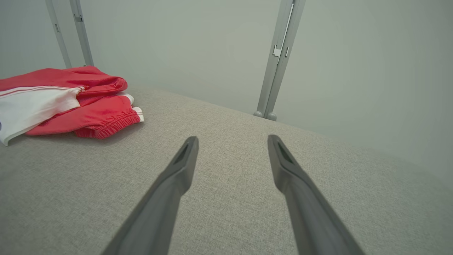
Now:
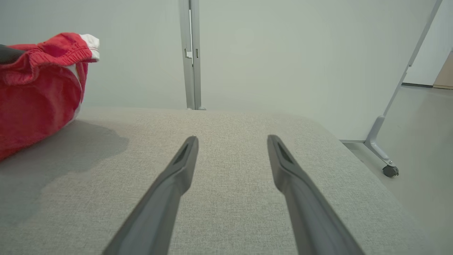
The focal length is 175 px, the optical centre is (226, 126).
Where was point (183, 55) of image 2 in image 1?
[269, 53]
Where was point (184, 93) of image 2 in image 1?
[258, 94]
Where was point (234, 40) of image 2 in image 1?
[339, 43]
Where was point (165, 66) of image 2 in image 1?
[246, 61]
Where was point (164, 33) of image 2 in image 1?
[255, 24]
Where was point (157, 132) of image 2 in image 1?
[236, 147]
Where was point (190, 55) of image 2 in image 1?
[278, 53]
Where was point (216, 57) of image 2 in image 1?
[308, 60]
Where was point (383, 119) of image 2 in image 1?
out of view
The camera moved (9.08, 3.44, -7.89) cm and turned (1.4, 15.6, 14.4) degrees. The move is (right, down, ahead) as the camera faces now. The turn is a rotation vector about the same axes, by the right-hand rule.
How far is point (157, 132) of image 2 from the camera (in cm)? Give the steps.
Same point in image 1: (236, 147)
Lens distortion: small
Without the rotation = (236, 147) rotated by (-1.4, -15.6, -14.4) degrees = (194, 155)
Disparity in x = 194 - 157 = 37 px
Pixels from centre = 194 - 226 = -32 px
Depth = (focal length · move right - pixels from centre · move ahead) / disparity = (175 · 9.08 - (-32) · (-7.89)) / 37 = (1589 - 252.48) / 37 = 1336.52 / 37 = 36.1 cm
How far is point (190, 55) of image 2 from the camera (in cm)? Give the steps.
Same point in image 1: (278, 53)
Lens distortion: small
Without the rotation = (278, 53) rotated by (-1.4, -15.6, -14.4) degrees = (211, 56)
Disparity in x = 211 - 190 = 21 px
Pixels from centre = 211 - 226 = -15 px
Depth = (focal length · move right - pixels from centre · move ahead) / disparity = (175 · 9.08 - (-15) · (-7.89)) / 21 = (1589 - 118.35) / 21 = 1470.65 / 21 = 70.0 cm
